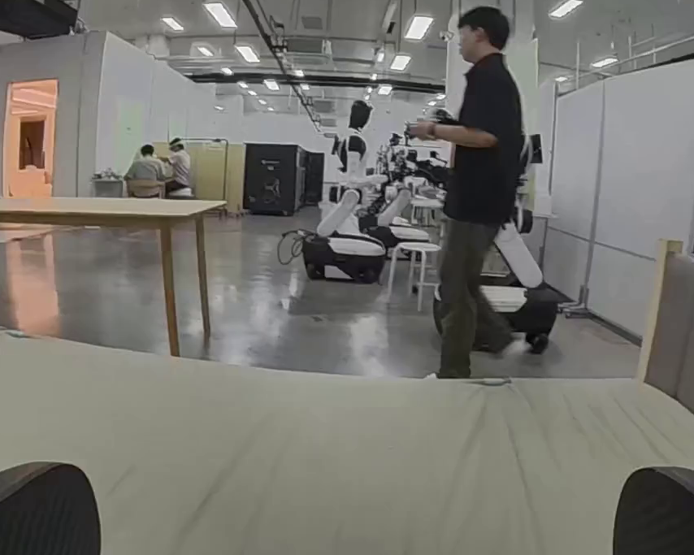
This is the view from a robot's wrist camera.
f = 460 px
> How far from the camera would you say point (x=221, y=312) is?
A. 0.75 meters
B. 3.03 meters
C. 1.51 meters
B. 3.03 meters
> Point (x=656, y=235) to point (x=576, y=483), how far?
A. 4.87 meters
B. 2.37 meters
B. 2.37 meters
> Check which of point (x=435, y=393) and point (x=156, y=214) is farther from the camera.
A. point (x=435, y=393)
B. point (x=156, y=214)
B. point (x=156, y=214)
